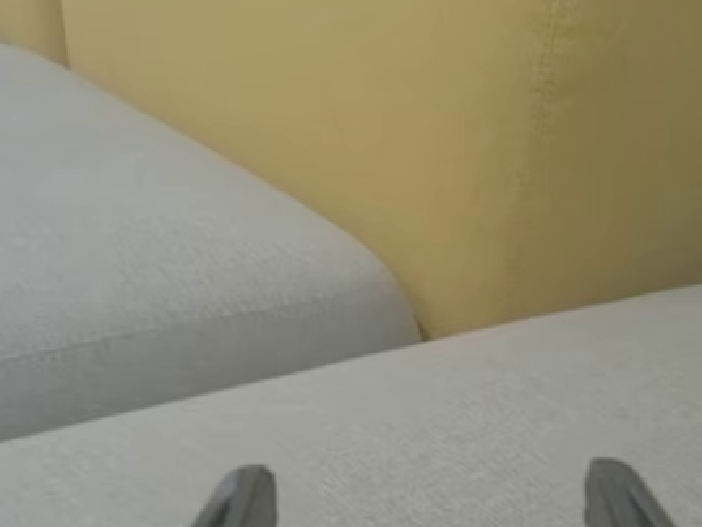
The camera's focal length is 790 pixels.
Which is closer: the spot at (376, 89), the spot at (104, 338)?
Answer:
Weighing the spot at (376, 89) against the spot at (104, 338) for camera distance, the nearer is the spot at (104, 338).
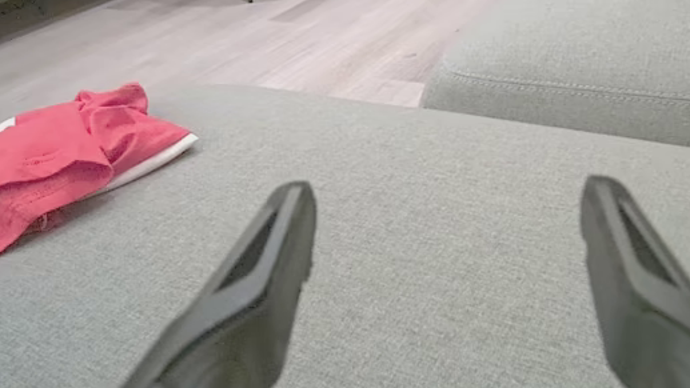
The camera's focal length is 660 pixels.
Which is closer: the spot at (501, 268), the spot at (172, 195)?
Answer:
Weighing the spot at (501, 268) against the spot at (172, 195) for camera distance, the nearer is the spot at (501, 268).
